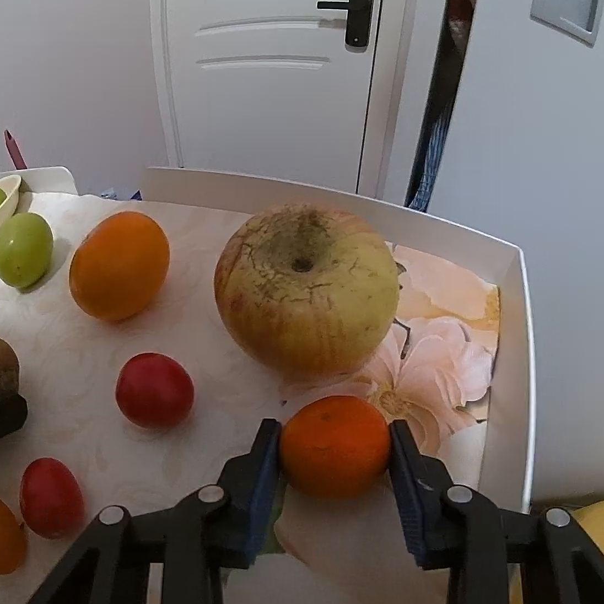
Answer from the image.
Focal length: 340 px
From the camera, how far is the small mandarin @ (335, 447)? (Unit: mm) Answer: 97 millimetres
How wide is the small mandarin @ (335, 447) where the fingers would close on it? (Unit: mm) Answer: 34 millimetres
